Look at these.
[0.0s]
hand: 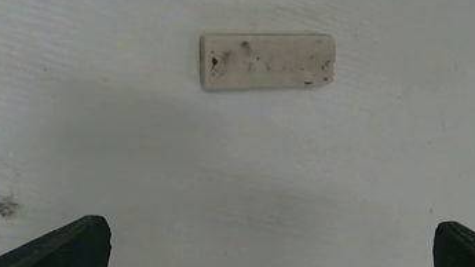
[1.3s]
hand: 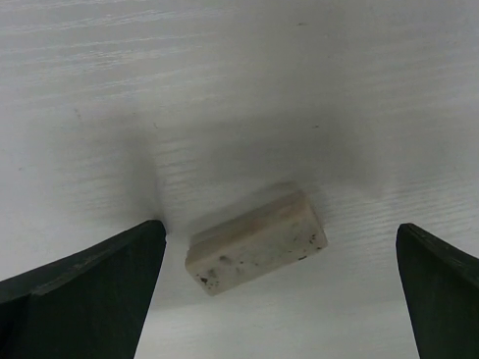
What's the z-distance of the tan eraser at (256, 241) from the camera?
roughly 145 mm
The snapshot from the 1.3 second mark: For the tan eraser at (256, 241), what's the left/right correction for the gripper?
left 8 mm
